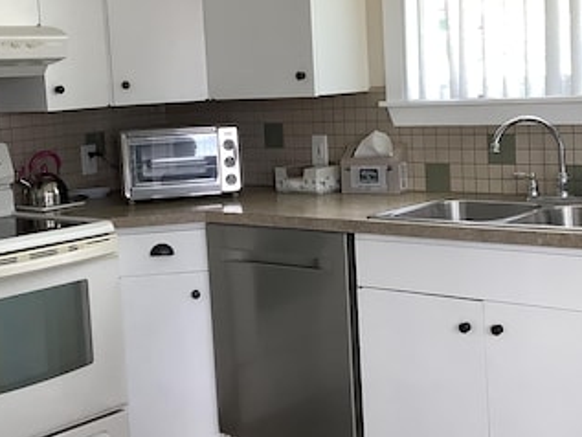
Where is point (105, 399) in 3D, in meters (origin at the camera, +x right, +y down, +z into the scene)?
(-0.61, 0.59, 3.54)

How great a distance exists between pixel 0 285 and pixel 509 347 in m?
1.49

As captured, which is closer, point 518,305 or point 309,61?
point 518,305

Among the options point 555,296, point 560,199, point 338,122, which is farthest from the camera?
point 338,122

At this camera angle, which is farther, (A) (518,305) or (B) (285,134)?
(B) (285,134)

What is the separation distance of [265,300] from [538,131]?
1.06 metres

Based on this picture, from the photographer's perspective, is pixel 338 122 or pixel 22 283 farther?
pixel 338 122

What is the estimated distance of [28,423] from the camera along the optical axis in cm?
330

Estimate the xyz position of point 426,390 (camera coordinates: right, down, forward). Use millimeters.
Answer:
(400, 505, 3218)

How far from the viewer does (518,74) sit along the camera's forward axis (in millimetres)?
3582

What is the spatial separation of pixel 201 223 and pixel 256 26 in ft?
2.47

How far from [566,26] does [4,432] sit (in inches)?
85.1

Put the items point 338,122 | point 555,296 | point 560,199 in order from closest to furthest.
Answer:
point 555,296 → point 560,199 → point 338,122

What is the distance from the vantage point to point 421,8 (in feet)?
12.4

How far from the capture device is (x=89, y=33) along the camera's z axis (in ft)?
12.8

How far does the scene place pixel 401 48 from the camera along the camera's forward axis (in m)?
3.84

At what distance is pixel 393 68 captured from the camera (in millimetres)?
3851

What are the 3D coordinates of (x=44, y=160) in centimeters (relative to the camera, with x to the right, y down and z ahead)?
(-96, -23, 416)

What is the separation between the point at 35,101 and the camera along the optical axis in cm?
383

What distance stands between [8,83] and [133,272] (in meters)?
0.89

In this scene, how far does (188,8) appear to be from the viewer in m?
3.99

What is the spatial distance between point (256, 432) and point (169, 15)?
1.55m

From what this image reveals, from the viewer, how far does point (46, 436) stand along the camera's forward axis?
3367 millimetres
